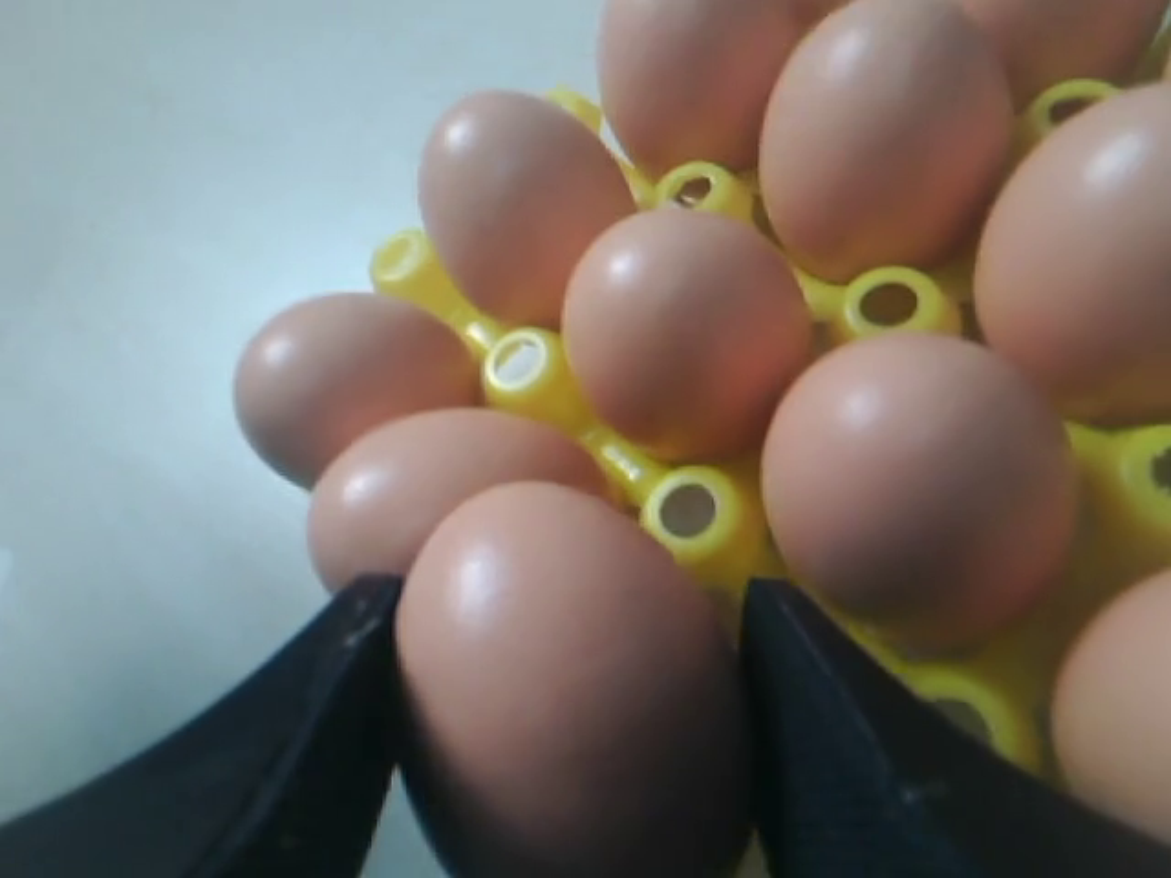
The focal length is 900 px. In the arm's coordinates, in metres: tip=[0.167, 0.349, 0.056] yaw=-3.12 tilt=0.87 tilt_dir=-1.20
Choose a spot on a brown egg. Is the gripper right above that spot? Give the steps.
Brown egg: at (569, 686)
Going straight down, the gripper lands at: (578, 641)
Offset right in the image ≈ 0.009 m
Offset up in the image ≈ -0.010 m
Image right, in the arm's axes = (cos(yaw), sin(yaw)) = (cos(-3.12), sin(-3.12)) = (-1.000, -0.022)
Image up, in the arm's axes = (-sin(yaw), cos(yaw)) = (0.022, -1.000)
Move = offset right * image right + offset up * image up = 0.009 * (-1.000, -0.022) + (-0.010) * (0.022, -1.000) = (-0.009, 0.010) m
Target = tip + move = (0.167, 0.349) + (-0.009, 0.010) = (0.158, 0.359) m
Length of the move = sqrt((-0.009)^2 + 0.010^2) = 0.013 m
Lined up (within 0.02 m)? 0.013 < 0.02, so yes
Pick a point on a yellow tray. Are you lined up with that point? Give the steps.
Yellow tray: at (690, 511)
Going straight down, the gripper lands at: (578, 641)
Offset right in the image ≈ 0.010 m
Offset up in the image ≈ 0.026 m
Image right, in the arm's axes = (cos(yaw), sin(yaw)) = (cos(-3.12), sin(-3.12)) = (-1.000, -0.022)
Image up, in the arm's axes = (-sin(yaw), cos(yaw)) = (0.022, -1.000)
Move = offset right * image right + offset up * image up = 0.010 * (-1.000, -0.022) + 0.026 * (0.022, -1.000) = (-0.009, -0.026) m
Target = tip + move = (0.167, 0.349) + (-0.009, -0.026) = (0.158, 0.323) m
Length of the move = sqrt((-0.009)^2 + (-0.026)^2) = 0.028 m
Lined up (within 0.02 m)? 0.028 >= 0.02, so no
